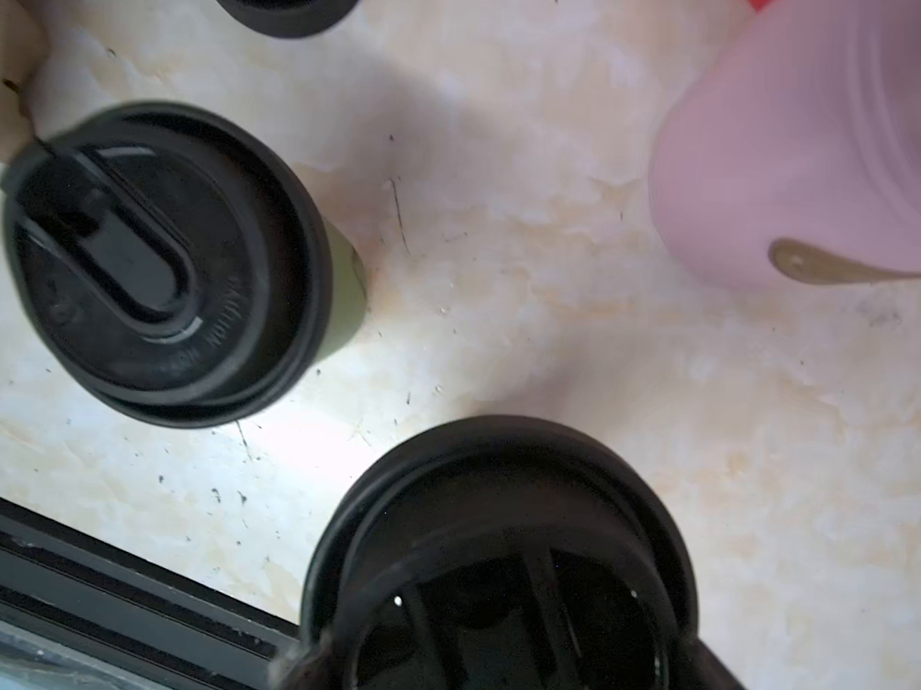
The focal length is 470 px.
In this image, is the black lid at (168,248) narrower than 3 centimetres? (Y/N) N
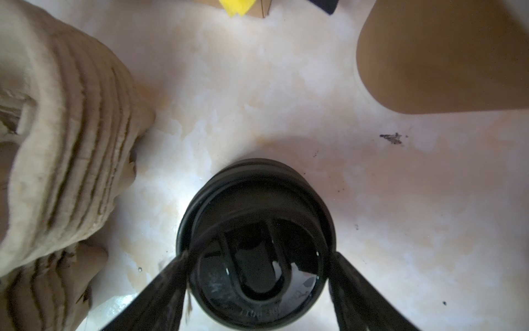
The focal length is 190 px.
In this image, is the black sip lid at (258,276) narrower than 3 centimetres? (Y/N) N
